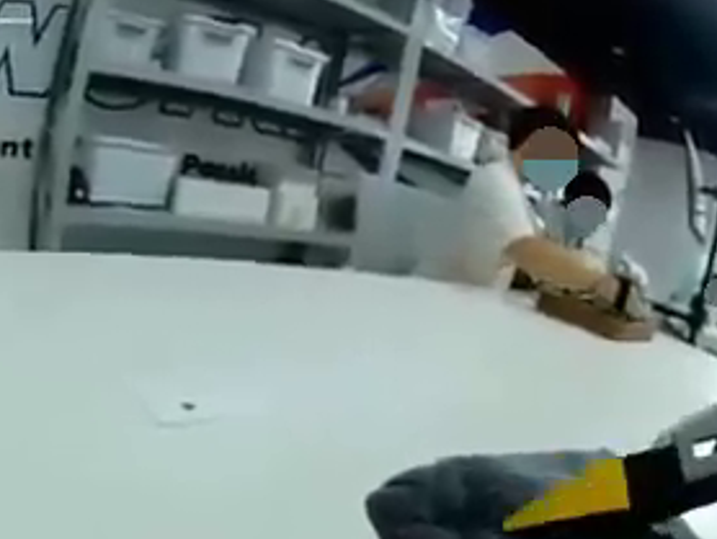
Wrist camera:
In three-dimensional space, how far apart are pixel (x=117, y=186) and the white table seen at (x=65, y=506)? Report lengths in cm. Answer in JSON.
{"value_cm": 213.1}
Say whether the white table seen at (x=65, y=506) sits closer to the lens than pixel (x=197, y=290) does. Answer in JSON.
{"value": true}
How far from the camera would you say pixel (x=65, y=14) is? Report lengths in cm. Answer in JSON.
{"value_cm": 211.6}
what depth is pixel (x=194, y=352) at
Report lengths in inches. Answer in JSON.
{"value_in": 19.7}
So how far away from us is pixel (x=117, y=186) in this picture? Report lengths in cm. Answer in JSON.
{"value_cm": 212.3}
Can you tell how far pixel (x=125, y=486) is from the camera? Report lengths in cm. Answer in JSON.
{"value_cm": 26.1}
